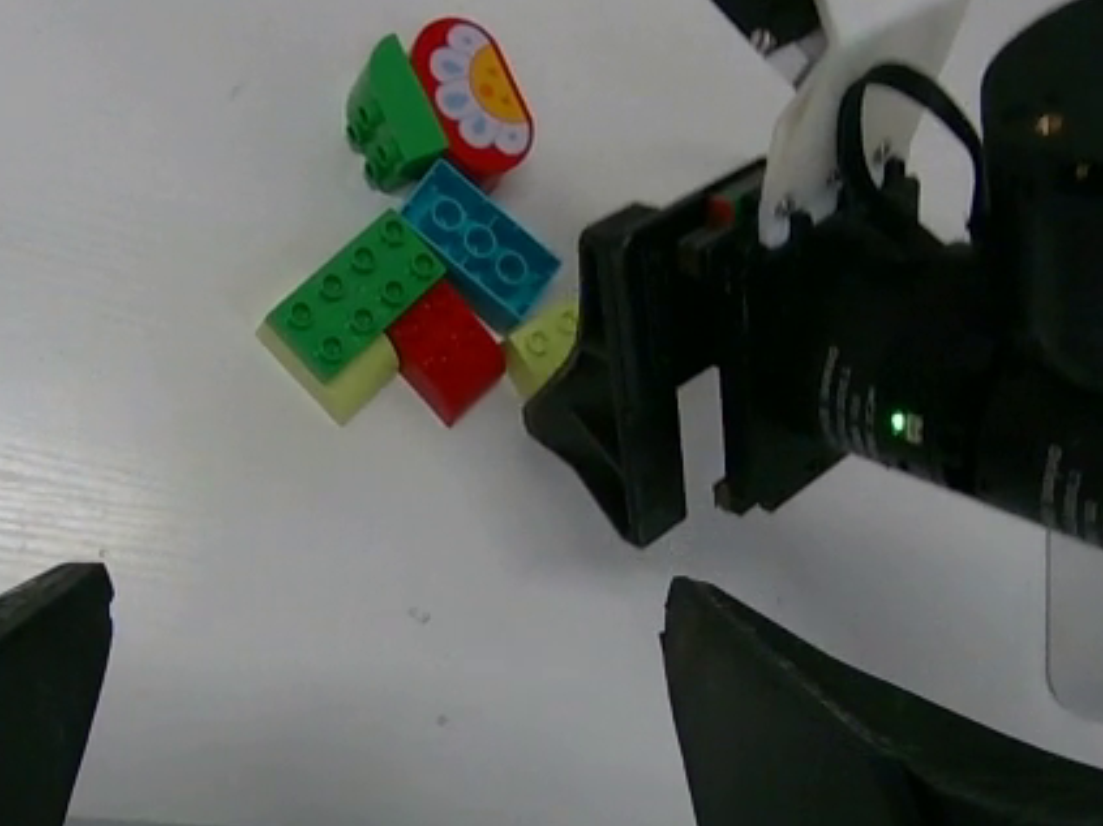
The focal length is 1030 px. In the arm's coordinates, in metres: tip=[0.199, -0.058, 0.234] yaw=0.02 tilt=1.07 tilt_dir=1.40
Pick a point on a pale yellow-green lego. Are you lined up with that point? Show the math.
Pale yellow-green lego: pixel (345, 394)
Where the gripper would land if it went straight down: (190, 618)
Gap right in the image ~ 0.051 m
Gap up in the image ~ 0.082 m
Image right, in the arm's axes = (cos(yaw), sin(yaw)) = (cos(0.02), sin(0.02)) = (1.000, 0.020)
Image up, in the arm's axes = (-sin(yaw), cos(yaw)) = (-0.020, 1.000)
Move = gap right * image right + gap up * image up = 0.051 * (1.000, 0.020) + 0.082 * (-0.020, 1.000) = (0.049, 0.083) m
New position = tip + move = (0.199, -0.058) + (0.049, 0.083) = (0.248, 0.025) m
Distance to move = sqrt(0.049**2 + 0.083**2) = 0.096 m
Lined up (within 0.02 m)? 0.096 >= 0.02, so no
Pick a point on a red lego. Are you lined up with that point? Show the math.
Red lego: pixel (449, 353)
Where the gripper would land if it went straight down: (190, 618)
Gap right in the image ~ 0.088 m
Gap up in the image ~ 0.100 m
Image right, in the arm's axes = (cos(yaw), sin(yaw)) = (cos(0.02), sin(0.02)) = (1.000, 0.020)
Image up, in the arm's axes = (-sin(yaw), cos(yaw)) = (-0.020, 1.000)
Move = gap right * image right + gap up * image up = 0.088 * (1.000, 0.020) + 0.100 * (-0.020, 1.000) = (0.086, 0.102) m
New position = tip + move = (0.199, -0.058) + (0.086, 0.102) = (0.285, 0.044) m
Distance to move = sqrt(0.086**2 + 0.102**2) = 0.133 m
Lined up (within 0.02 m)? 0.133 >= 0.02, so no
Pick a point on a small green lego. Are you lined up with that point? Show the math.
Small green lego: pixel (397, 131)
Where the gripper would land if it went straight down: (190, 618)
Gap right in the image ~ 0.063 m
Gap up in the image ~ 0.179 m
Image right, in the arm's axes = (cos(yaw), sin(yaw)) = (cos(0.02), sin(0.02)) = (1.000, 0.020)
Image up, in the arm's axes = (-sin(yaw), cos(yaw)) = (-0.020, 1.000)
Move = gap right * image right + gap up * image up = 0.063 * (1.000, 0.020) + 0.179 * (-0.020, 1.000) = (0.059, 0.180) m
New position = tip + move = (0.199, -0.058) + (0.059, 0.180) = (0.258, 0.122) m
Distance to move = sqrt(0.059**2 + 0.180**2) = 0.189 m
Lined up (within 0.02 m)? 0.189 >= 0.02, so no
